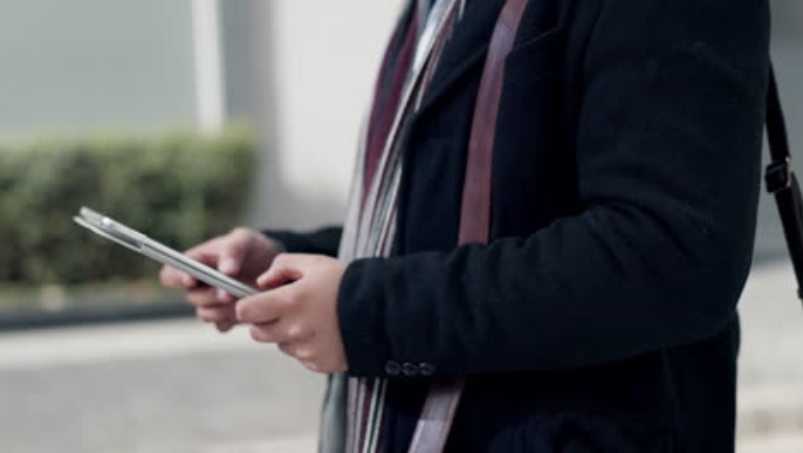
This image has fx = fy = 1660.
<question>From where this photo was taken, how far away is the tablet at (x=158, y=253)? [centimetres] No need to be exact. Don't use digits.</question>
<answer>one hundred forty-seven centimetres</answer>
